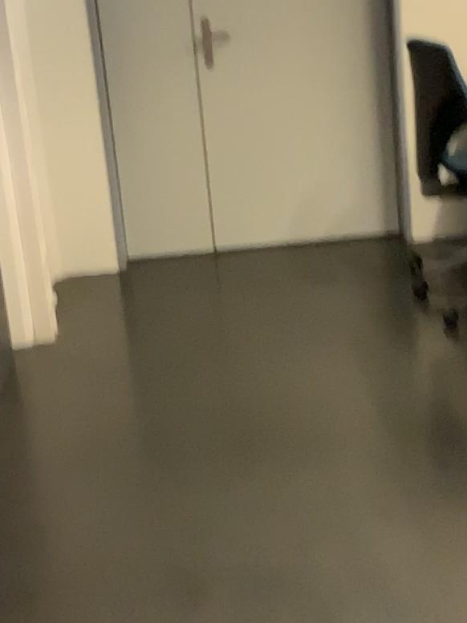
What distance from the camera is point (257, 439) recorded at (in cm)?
382

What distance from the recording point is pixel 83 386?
4.37 metres

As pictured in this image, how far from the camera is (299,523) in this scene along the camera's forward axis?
329 cm

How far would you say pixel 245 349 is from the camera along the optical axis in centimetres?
458
